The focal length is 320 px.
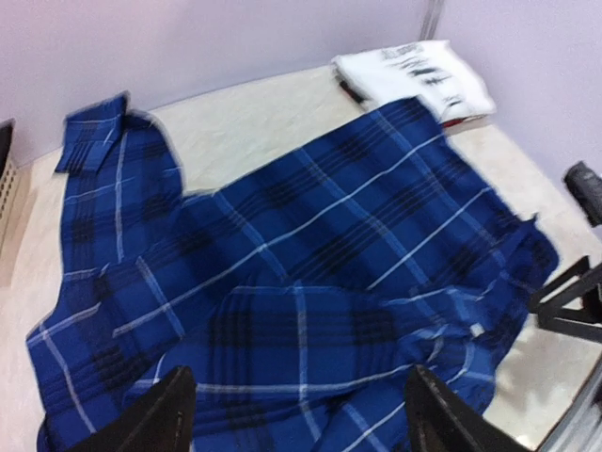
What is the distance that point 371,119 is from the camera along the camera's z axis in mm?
434

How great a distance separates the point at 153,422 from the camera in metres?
0.06

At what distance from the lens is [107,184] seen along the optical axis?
39.4cm

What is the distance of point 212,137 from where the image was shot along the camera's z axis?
1.510 feet

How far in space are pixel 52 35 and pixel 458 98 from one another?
65.2cm

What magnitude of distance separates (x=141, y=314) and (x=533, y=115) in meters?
0.73

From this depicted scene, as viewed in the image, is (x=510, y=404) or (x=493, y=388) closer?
(x=493, y=388)

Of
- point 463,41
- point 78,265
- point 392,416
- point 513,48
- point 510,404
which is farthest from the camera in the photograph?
point 463,41

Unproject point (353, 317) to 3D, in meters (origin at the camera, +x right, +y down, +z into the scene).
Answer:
(0.047, 0.083, 0.266)

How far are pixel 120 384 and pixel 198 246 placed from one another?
167mm

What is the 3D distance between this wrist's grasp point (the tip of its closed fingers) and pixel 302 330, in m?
0.17

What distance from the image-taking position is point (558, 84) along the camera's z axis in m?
0.42

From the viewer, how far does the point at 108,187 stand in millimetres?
390

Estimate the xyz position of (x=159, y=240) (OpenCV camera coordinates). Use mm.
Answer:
(-158, 22, 340)

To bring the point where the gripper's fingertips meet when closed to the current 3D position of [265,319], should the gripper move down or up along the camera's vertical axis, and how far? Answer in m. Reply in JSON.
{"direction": "down", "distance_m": 0.031}

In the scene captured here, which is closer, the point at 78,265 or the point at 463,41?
the point at 78,265

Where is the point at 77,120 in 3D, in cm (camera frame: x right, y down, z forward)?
(-37.9, -17.3, 44.1)

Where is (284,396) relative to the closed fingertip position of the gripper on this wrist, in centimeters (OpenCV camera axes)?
(-1.2, 9.8, 15.4)

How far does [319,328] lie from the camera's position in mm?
262

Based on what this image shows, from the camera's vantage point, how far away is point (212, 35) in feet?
1.52

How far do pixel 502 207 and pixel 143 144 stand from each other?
54.2cm

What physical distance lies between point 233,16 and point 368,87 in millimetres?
254

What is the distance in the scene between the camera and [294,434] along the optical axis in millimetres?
229

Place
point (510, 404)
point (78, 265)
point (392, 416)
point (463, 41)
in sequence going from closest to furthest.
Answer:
point (392, 416)
point (510, 404)
point (78, 265)
point (463, 41)

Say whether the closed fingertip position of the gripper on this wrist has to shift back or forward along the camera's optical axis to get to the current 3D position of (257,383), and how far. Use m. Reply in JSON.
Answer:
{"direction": "forward", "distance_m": 0.151}

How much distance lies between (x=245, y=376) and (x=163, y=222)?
20.5 centimetres
